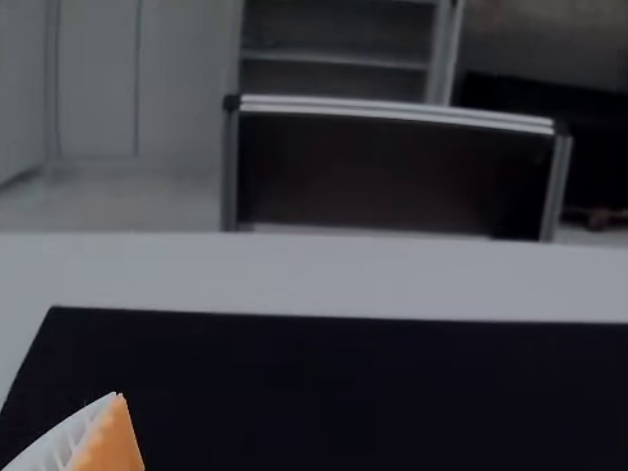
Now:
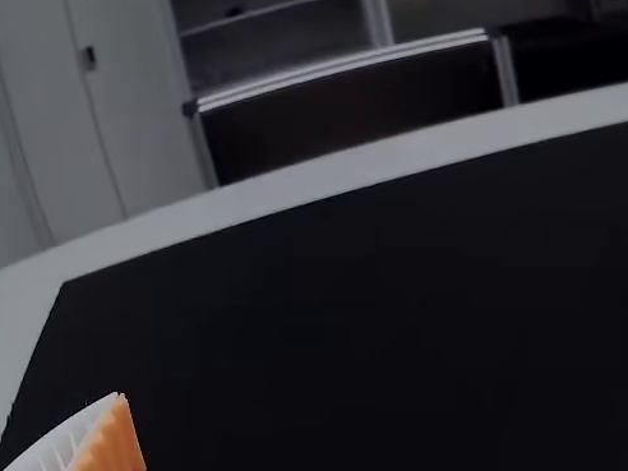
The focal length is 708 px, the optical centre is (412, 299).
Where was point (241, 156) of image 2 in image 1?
[268, 168]
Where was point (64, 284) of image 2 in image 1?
[52, 308]
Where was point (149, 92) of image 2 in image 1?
[200, 37]
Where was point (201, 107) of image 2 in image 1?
[243, 105]
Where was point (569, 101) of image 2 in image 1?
[617, 259]
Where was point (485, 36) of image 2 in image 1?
[552, 129]
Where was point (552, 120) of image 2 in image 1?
[594, 284]
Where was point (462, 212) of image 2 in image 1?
[480, 404]
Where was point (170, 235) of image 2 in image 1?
[173, 286]
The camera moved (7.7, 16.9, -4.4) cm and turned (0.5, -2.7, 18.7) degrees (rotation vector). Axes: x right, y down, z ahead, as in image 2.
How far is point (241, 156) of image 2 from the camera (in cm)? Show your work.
In image 1: (268, 168)
Lens distortion: too large to triangulate
Estimated depth: about 163.2 cm
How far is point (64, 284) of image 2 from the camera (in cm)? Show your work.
In image 1: (52, 308)
Lens distortion: too large to triangulate
Estimated depth: about 81.3 cm
